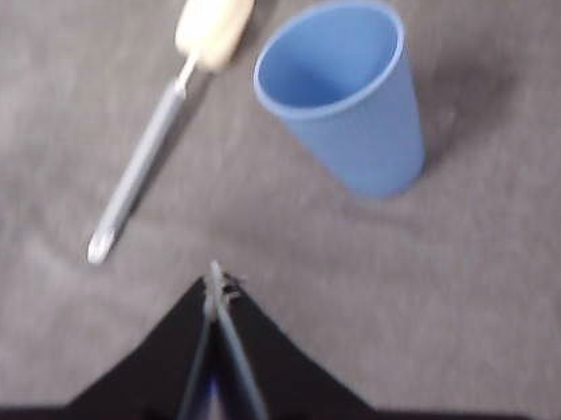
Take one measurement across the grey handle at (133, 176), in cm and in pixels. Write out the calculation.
Physical size ~ 17.1 cm
Opposite edges: (91, 262), (180, 83)
Size in pixels = sqrt((180 - 91)**2 + (262 - 83)**2) = 200 px
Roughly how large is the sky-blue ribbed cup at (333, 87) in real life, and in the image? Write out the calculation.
Physical size ~ 11.4 cm
Opposite edges: (319, 4), (352, 189)
Size in pixels = sqrt((352 - 319)**2 + (189 - 4)**2) = 188 px
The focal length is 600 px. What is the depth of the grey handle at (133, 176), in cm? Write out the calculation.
Distance = focal length * physical size / size in pixels = 600 * 17.1 / 200 = 51.3 cm
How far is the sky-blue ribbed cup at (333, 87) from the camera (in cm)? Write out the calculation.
Distance = focal length * physical size / size in pixels = 600 * 11.4 / 188 = 36.4 cm
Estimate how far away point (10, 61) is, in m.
0.733
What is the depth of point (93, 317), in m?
0.446
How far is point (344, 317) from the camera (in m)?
0.354
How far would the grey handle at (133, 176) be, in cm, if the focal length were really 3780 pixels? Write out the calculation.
Distance = focal length * physical size / size in pixels = 3780 * 17.1 / 200 = 323.2 cm
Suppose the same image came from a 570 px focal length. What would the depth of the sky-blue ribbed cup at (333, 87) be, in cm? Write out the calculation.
Distance = focal length * physical size / size in pixels = 570 * 11.4 / 188 = 34.6 cm
